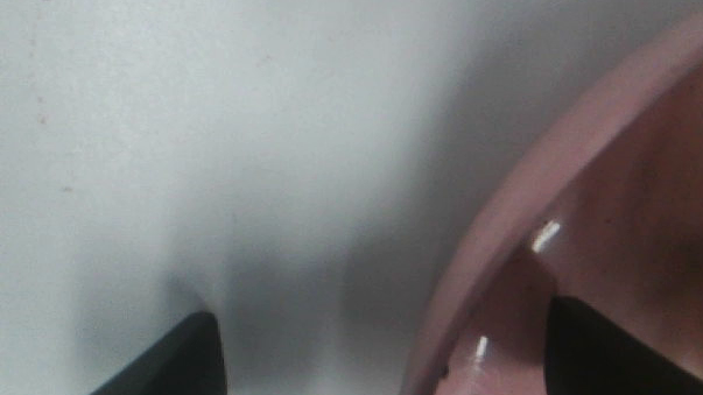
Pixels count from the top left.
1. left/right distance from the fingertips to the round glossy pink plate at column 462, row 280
1.7 centimetres right
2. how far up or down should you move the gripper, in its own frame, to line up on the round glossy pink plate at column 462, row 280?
1.7 centimetres up
